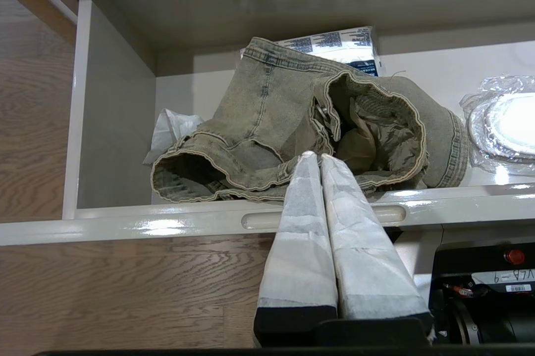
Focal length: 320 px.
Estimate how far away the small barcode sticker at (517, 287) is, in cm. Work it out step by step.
Real span: about 4.0 cm
Edge pixels: (505, 288), (530, 287)
Span in pixels = sqrt((530 - 505)^2 + (288 - 287)^2) = 25 px
Distance from the camera = focal length * real span / span in pixels = 320 * 4.0 / 25 = 51.2 cm
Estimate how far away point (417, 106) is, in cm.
37.4
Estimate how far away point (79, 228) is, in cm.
30.4
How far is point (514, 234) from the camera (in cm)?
55.8
